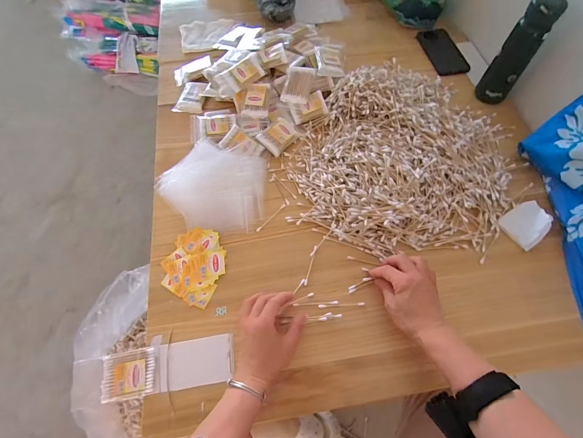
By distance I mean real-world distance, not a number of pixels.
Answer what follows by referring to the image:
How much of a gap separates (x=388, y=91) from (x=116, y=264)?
39.05 inches

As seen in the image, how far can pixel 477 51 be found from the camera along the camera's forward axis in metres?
0.71

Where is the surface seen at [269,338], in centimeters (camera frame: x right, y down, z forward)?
(-2.8, 15.4, 38.9)

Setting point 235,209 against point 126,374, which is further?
point 235,209

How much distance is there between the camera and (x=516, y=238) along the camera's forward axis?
1.604 ft

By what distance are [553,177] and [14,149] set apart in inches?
74.66

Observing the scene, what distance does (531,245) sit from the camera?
48.1cm

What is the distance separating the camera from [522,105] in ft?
2.01

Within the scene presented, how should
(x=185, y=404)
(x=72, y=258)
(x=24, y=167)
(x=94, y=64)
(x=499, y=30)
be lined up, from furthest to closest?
(x=94, y=64)
(x=24, y=167)
(x=72, y=258)
(x=499, y=30)
(x=185, y=404)

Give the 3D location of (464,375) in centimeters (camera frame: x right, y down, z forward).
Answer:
(19.4, 17.6, 33.6)

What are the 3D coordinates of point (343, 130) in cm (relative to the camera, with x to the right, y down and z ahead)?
(10.2, -17.1, 59.1)

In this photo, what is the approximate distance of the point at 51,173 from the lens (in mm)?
1316

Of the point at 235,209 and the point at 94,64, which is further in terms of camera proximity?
the point at 94,64

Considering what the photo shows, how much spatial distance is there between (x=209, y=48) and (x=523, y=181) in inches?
28.78

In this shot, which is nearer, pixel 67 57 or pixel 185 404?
pixel 185 404

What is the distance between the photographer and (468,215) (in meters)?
0.51

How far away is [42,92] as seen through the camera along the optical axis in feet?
4.88

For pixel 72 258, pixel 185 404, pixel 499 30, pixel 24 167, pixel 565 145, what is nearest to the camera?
pixel 185 404

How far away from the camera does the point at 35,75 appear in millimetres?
1501

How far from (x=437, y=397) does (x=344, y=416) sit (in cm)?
54.1

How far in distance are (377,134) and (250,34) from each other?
39.2 centimetres

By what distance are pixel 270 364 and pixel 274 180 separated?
319mm

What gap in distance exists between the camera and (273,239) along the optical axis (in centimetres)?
52.0
